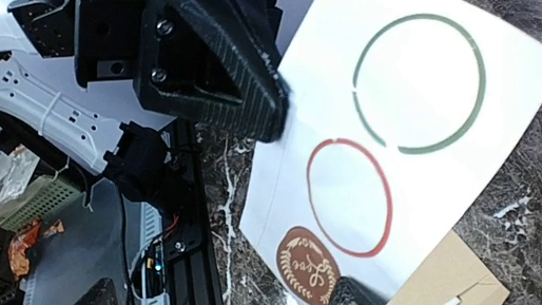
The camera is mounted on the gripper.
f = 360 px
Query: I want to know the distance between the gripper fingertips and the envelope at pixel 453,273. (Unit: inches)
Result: roughly 10.7 inches
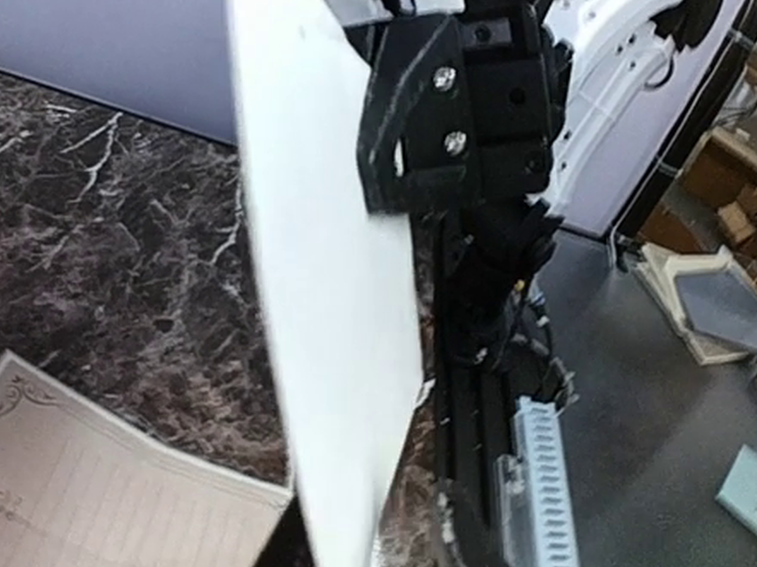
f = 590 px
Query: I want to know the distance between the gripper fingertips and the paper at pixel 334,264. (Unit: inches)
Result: roughly 1.7 inches
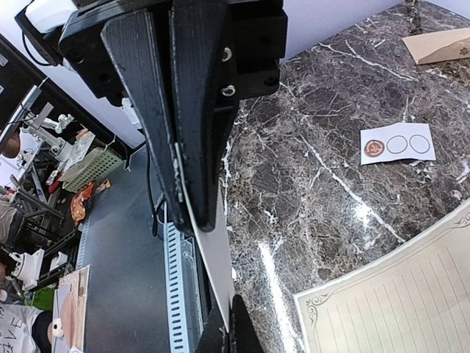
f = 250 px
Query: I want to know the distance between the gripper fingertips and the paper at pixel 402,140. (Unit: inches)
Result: roughly 13.3 inches
